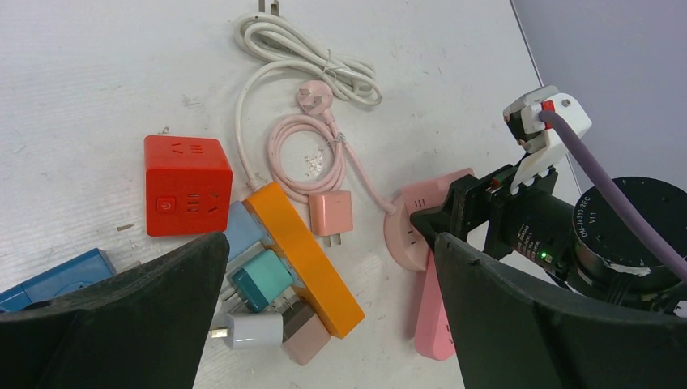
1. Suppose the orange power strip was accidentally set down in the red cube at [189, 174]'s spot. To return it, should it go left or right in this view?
Right
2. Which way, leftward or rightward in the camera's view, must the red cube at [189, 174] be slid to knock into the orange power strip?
Rightward
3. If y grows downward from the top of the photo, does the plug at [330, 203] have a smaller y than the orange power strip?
Yes
